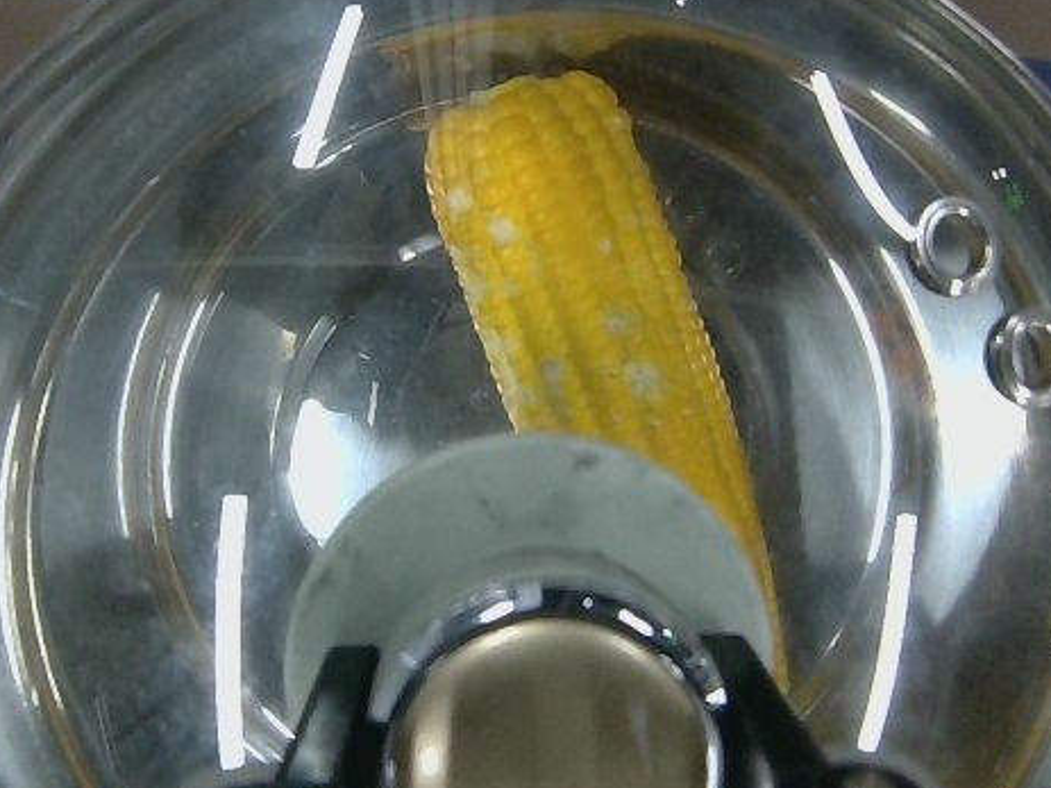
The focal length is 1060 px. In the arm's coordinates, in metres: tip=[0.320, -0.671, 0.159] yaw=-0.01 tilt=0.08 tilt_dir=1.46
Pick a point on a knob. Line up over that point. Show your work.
Knob: at (555, 768)
Where the gripper would land: (531, 693)
Gap right in the image ≈ 0.000 m
Gap up in the image ≈ 0.006 m (as if seen from straight overhead; perspective puts the point's pixel below the landing spot)
Image right, in the arm's axes = (cos(yaw), sin(yaw)) = (cos(-0.01), sin(-0.01)) = (1.000, -0.010)
Image up, in the arm's axes = (-sin(yaw), cos(yaw)) = (0.010, 1.000)
Move = gap right × image right + gap up × image up = 0.000 × (1.000, -0.010) + 0.006 × (0.010, 1.000) = (0.000, 0.006) m
Target = tip + move = (0.320, -0.671) + (0.000, 0.006) = (0.320, -0.665) m
Distance to move = √(0.000² + 0.006²) = 0.006 m
Already lined up (within 0.02 m)? 0.006 < 0.02, so yes
